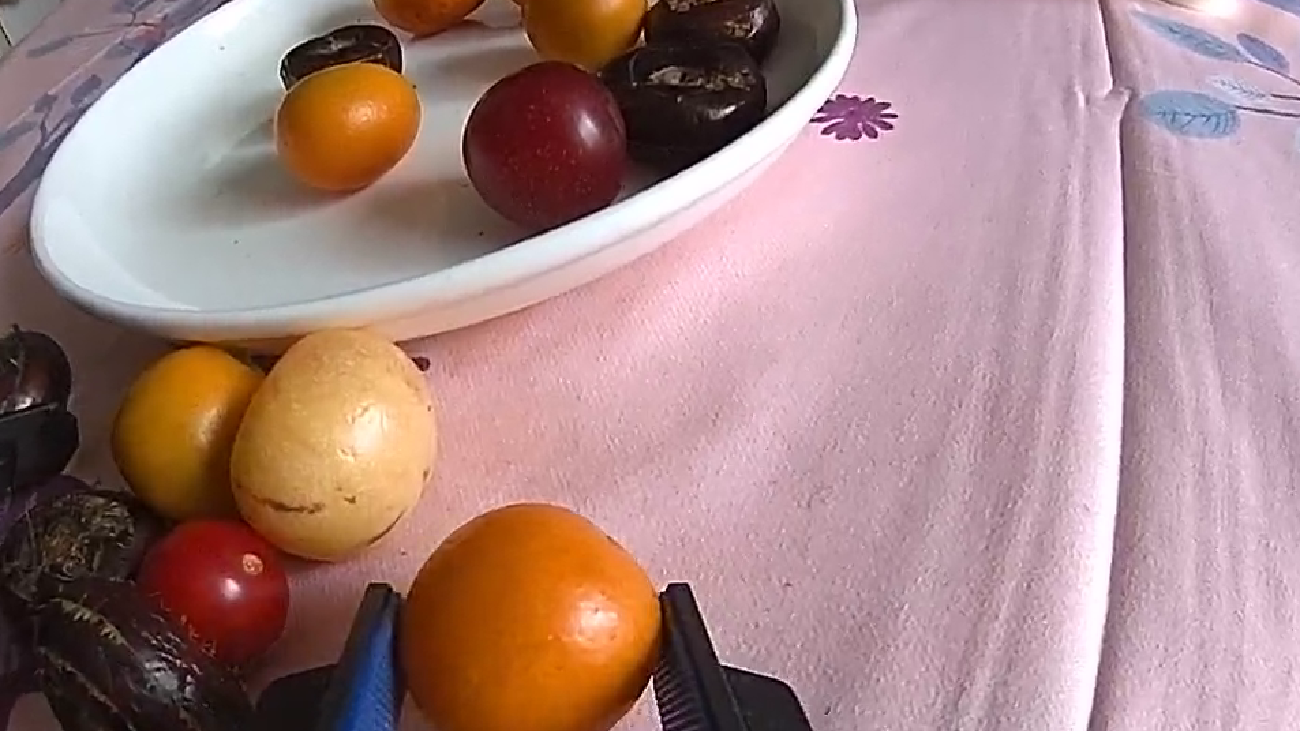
Input: Does a 7 cm opening suffice to grasp the orange across its width?
Output: yes
Input: Depth reading at the orange?
Output: ~10.1 cm
